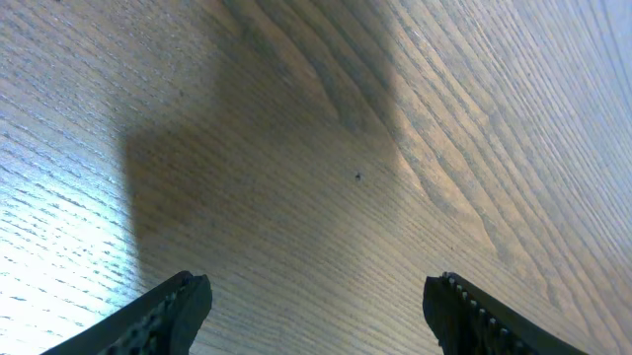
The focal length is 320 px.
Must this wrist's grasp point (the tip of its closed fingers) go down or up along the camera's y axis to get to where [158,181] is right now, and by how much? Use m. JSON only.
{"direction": "up", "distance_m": 0.032}

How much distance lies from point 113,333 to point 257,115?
0.337ft

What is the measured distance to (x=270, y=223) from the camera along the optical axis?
152mm

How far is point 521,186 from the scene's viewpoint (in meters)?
0.236

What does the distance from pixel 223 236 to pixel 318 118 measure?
7.1 centimetres

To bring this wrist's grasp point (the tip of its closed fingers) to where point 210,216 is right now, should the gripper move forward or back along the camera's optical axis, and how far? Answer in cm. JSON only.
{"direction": "forward", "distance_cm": 4.5}

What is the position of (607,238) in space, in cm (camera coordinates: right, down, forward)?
(27.7, 5.8, 30.4)

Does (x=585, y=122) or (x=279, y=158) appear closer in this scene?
(x=279, y=158)

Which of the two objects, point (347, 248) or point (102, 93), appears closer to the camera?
point (102, 93)

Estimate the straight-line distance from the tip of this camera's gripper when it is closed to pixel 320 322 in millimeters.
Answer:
87

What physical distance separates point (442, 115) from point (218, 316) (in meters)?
0.165

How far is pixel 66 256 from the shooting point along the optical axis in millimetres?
118

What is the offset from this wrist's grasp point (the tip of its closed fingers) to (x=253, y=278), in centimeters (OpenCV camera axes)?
(-3.0, 1.4, 5.6)

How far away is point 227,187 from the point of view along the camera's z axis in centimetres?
14.2

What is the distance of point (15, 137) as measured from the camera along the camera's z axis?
108mm

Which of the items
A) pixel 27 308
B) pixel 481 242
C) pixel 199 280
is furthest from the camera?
pixel 481 242

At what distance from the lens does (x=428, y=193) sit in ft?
0.639

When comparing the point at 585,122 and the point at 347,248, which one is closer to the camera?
the point at 347,248

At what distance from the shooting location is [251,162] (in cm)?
14.5

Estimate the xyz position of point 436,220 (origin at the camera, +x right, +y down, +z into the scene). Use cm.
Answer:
(7.4, 2.7, 20.0)

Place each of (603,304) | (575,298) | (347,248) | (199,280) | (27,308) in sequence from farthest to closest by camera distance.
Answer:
1. (603,304)
2. (575,298)
3. (347,248)
4. (27,308)
5. (199,280)

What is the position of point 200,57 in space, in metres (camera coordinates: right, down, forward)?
(-0.048, -0.050, 0.132)

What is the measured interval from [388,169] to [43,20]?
0.158 meters

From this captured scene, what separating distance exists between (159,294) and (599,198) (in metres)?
0.364

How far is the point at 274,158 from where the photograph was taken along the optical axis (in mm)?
150

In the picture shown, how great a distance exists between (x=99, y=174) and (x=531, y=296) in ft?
1.003

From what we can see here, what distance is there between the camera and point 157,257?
0.132m
